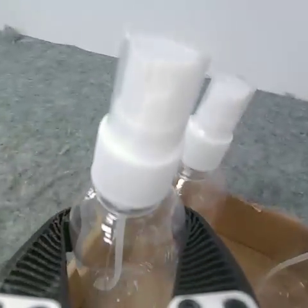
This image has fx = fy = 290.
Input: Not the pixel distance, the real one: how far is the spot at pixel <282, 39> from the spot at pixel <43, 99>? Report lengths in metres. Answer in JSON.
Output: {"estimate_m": 0.260}
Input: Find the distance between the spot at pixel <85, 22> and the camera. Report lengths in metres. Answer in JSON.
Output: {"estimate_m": 0.359}
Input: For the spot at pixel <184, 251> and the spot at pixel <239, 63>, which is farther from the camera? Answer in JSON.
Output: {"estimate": "spot at pixel <239, 63>"}
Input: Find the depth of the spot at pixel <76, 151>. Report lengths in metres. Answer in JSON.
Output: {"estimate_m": 0.277}
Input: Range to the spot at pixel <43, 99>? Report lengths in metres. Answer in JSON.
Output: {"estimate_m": 0.322}
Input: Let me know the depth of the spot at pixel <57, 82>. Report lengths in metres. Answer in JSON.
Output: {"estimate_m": 0.342}
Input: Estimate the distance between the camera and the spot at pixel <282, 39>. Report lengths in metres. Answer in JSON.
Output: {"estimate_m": 0.299}
